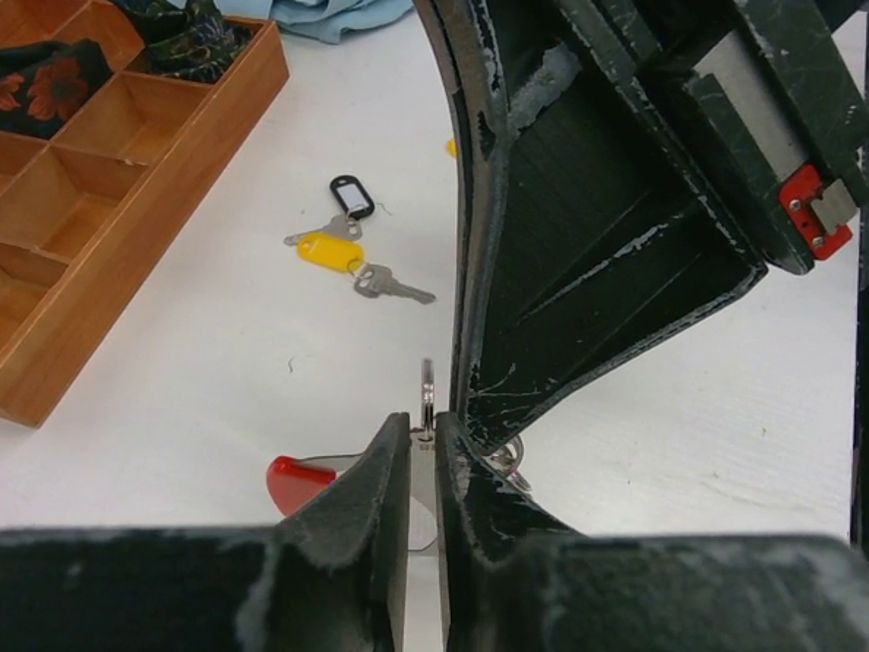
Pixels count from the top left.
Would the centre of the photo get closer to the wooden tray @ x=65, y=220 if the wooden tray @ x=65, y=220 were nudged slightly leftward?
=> no
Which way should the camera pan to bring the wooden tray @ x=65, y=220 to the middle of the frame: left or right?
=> left
